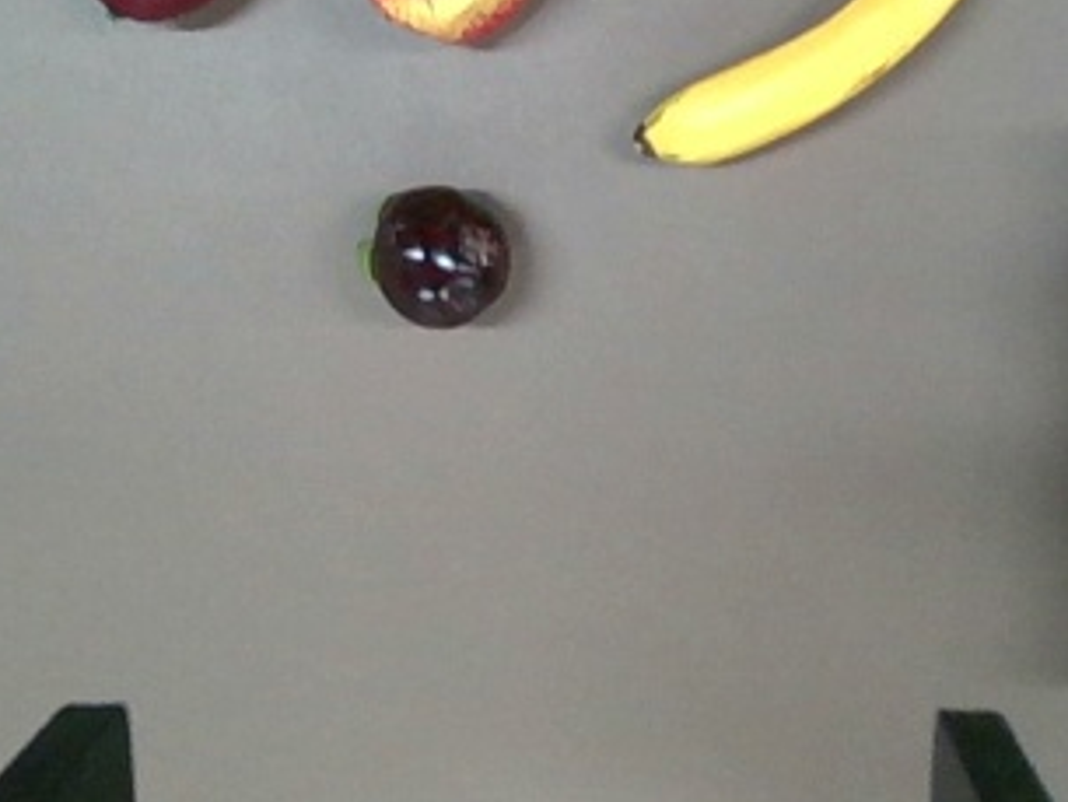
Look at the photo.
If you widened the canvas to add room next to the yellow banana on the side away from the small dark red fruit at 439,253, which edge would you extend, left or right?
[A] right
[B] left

[A]

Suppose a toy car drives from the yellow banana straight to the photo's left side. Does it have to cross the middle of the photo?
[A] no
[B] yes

[B]

